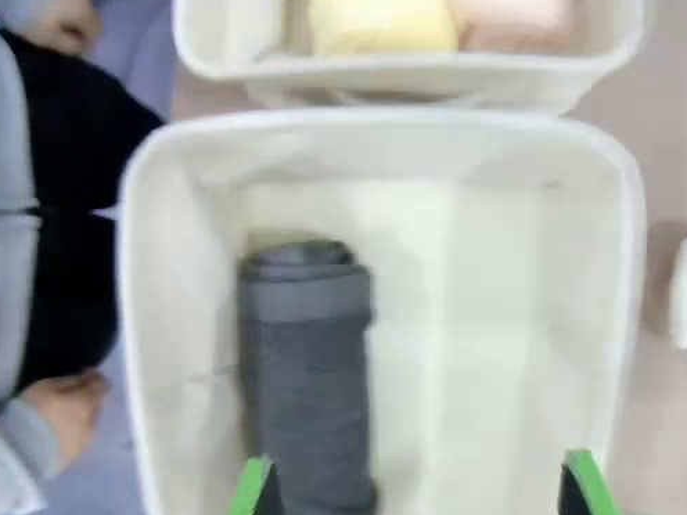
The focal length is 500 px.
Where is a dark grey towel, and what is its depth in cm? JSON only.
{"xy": [305, 292], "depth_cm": 26.4}
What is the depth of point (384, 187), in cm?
31.5
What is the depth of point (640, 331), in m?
0.336
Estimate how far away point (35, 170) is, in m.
0.328
